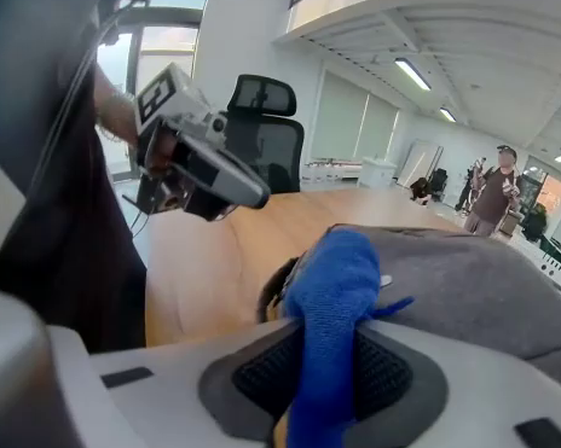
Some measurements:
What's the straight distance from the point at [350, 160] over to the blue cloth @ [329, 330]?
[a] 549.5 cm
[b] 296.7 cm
a
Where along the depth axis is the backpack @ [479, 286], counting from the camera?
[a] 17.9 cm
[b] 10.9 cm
b
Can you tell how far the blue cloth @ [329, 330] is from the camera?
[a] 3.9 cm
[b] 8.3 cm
b
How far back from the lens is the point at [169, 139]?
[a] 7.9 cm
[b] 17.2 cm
b
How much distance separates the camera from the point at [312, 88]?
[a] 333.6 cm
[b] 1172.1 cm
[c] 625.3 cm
a
